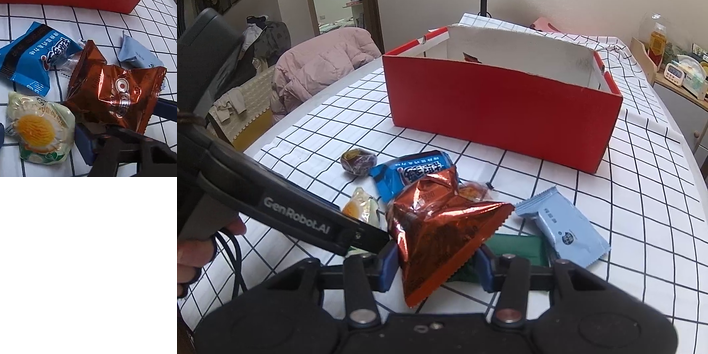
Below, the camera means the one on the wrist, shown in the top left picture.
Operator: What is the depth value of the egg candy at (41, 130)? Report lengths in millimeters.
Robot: approximately 140 mm
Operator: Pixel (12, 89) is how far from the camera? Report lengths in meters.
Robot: approximately 0.178 m
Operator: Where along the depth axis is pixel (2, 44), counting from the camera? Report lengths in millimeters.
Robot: approximately 193 mm
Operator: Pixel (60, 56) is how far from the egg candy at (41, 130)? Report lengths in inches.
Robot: approximately 3.1 in
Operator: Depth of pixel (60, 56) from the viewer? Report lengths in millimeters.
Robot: approximately 186 mm
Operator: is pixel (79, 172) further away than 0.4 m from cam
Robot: no
